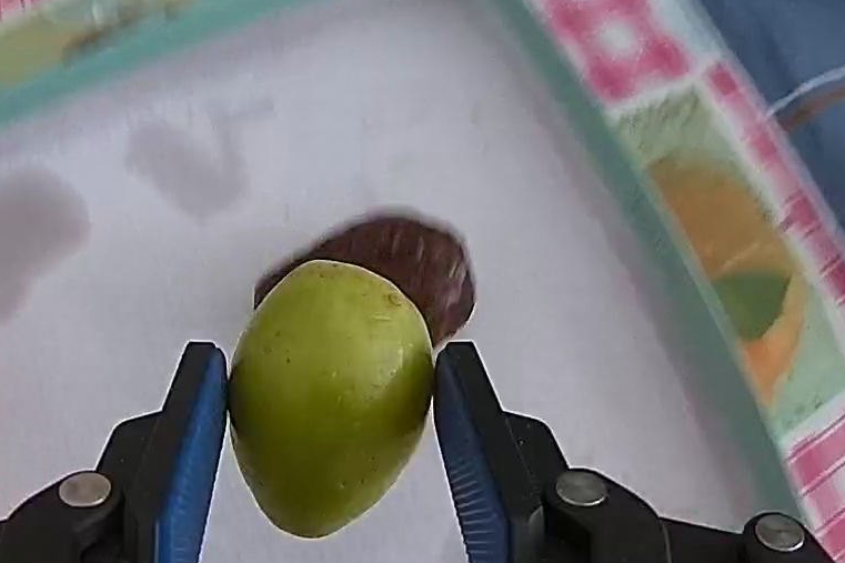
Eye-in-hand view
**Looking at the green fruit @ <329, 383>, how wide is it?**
Roughly 3.6cm.

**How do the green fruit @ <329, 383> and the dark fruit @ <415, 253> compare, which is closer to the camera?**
the green fruit

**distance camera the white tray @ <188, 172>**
20.7cm or so.

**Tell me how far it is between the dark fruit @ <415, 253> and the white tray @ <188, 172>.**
Straight line: 8.3cm.

